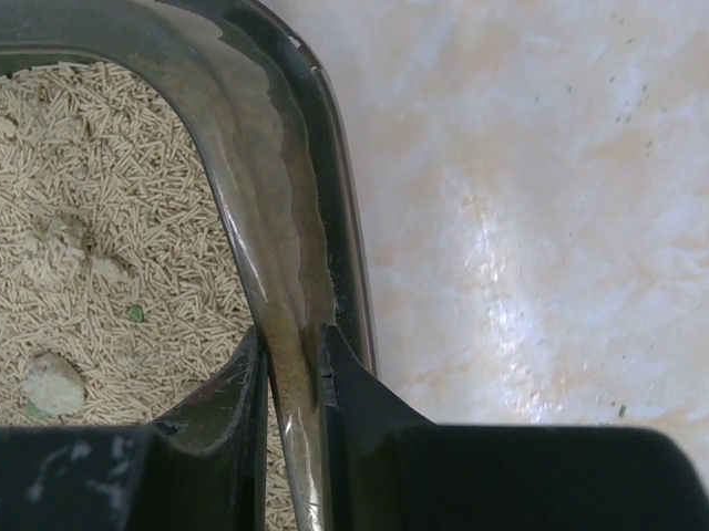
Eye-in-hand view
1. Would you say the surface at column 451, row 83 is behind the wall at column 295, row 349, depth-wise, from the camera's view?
Yes
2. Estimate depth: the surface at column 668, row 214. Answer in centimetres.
Its depth is about 21.7 centimetres.
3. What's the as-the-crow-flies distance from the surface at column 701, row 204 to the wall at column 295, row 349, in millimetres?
191 millimetres
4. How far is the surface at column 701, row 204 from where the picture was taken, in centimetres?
Around 21.6 centimetres.
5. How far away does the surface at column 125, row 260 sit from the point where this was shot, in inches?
Estimated at 8.4 inches.
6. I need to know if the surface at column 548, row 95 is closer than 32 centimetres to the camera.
Yes
